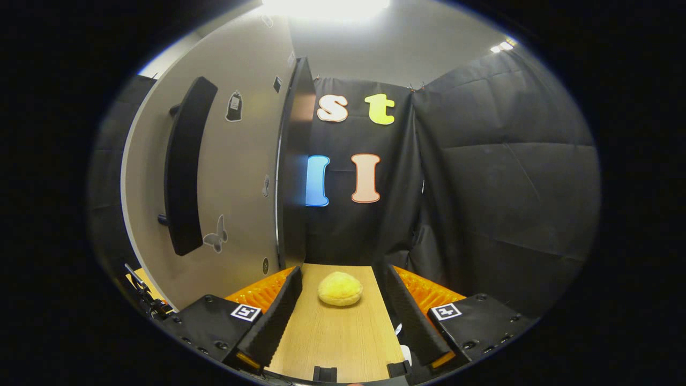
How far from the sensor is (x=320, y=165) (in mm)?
861

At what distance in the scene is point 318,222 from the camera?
91.0cm

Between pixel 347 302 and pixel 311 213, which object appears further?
pixel 311 213

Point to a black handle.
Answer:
(185, 166)

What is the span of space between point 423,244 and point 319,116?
3.303 ft

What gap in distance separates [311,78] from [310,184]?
1.859 ft

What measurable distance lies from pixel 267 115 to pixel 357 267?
0.823 m

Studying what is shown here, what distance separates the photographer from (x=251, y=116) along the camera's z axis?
0.687 feet

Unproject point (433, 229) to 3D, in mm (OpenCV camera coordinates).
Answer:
(469, 191, 802)

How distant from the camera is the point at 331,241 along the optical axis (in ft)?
3.037

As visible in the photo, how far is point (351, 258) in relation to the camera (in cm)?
94.4

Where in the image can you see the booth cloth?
(509, 176)

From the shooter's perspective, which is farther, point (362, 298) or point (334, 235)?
point (334, 235)

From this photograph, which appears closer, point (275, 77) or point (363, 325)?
point (275, 77)

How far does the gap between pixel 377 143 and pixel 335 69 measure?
75.1 centimetres

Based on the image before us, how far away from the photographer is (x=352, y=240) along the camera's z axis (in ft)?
3.080

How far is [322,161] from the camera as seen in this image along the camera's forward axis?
864 mm

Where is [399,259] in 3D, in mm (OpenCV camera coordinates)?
(330, 420, 924)

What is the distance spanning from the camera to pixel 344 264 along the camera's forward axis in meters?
0.942
